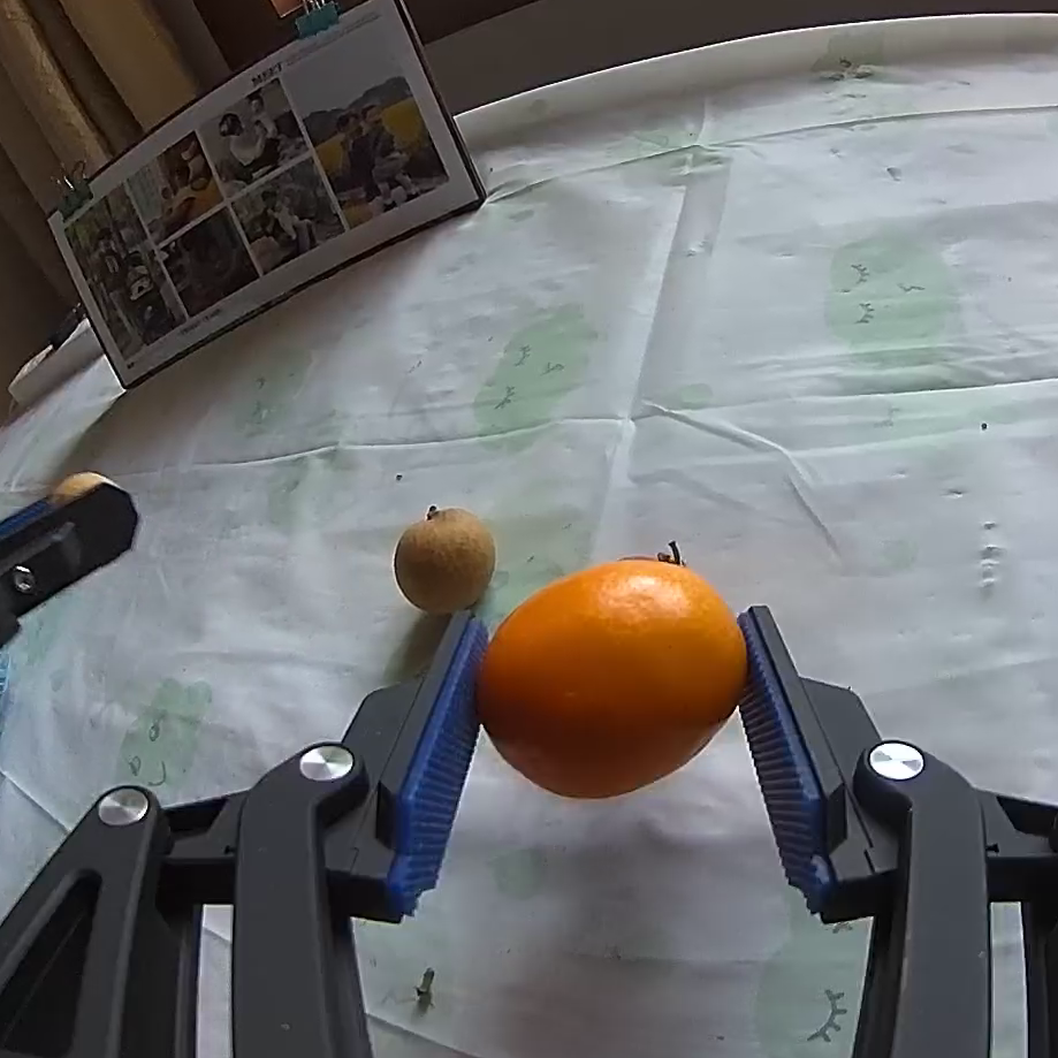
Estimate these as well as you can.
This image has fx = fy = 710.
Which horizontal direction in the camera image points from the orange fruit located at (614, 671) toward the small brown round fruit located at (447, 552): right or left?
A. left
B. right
A. left
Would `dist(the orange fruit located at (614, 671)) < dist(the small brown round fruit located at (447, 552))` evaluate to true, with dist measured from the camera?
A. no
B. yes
B. yes
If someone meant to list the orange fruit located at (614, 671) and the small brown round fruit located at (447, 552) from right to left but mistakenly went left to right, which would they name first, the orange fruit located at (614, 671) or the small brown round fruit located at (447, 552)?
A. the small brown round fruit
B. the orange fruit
A. the small brown round fruit
